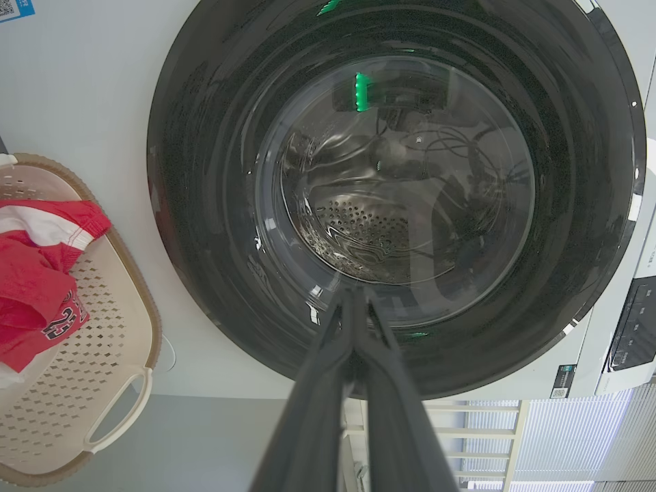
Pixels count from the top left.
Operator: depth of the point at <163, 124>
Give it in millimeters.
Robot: That's 304 millimeters.
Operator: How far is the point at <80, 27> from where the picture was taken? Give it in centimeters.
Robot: Around 30.9 centimeters.
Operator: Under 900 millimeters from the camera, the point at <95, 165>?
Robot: yes
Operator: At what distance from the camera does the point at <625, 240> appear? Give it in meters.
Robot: It's about 0.266 meters away.
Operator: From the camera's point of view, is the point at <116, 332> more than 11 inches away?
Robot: yes
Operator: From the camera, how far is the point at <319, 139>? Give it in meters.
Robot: Around 0.341 meters.
